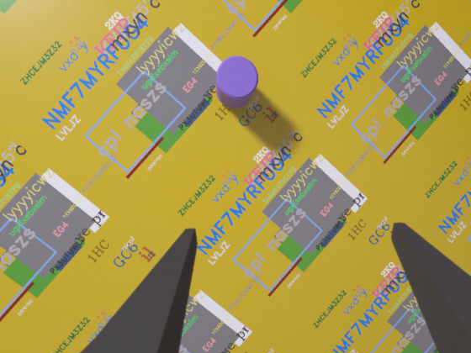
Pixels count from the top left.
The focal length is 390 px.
fingertips to the cylinder under 5 inches? Format: JSON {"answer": false}
sideways offset the surface at x=375, y=162 vs gripper
[inches] Format: JSON Use signs: + is right. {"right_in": 3.9}
Is the surface at x=294, y=56 less than 4.6 inches from the gripper's fingertips? Format: JSON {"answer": false}
